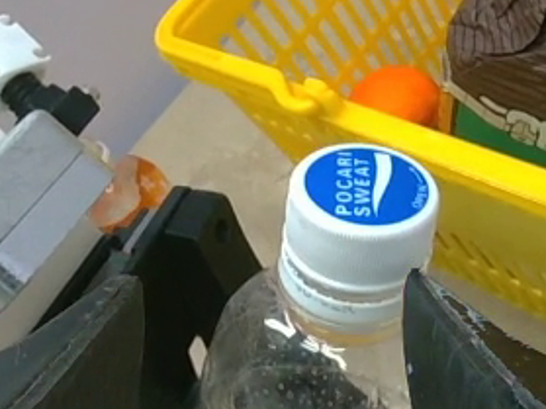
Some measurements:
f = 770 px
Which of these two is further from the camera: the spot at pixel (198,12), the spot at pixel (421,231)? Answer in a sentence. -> Comparing the spot at pixel (198,12) with the spot at pixel (421,231), the object at greater depth is the spot at pixel (198,12).
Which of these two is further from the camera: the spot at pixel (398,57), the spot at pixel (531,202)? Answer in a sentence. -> Comparing the spot at pixel (398,57) with the spot at pixel (531,202), the object at greater depth is the spot at pixel (398,57).
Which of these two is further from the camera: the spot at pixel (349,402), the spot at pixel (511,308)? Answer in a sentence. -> Comparing the spot at pixel (349,402) with the spot at pixel (511,308), the object at greater depth is the spot at pixel (511,308).
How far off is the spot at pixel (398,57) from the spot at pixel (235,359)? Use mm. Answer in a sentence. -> The Euclidean distance from the spot at pixel (235,359) to the spot at pixel (398,57) measures 431 mm.
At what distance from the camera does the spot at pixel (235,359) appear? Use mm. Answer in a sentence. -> The distance from the camera to the spot at pixel (235,359) is 189 mm.
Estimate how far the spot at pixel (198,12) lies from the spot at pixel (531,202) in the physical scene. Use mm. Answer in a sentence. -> A straight line from the spot at pixel (531,202) to the spot at pixel (198,12) would be 253 mm long.
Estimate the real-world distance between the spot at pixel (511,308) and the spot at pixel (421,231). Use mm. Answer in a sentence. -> As the crow flies, the spot at pixel (511,308) to the spot at pixel (421,231) is 402 mm.
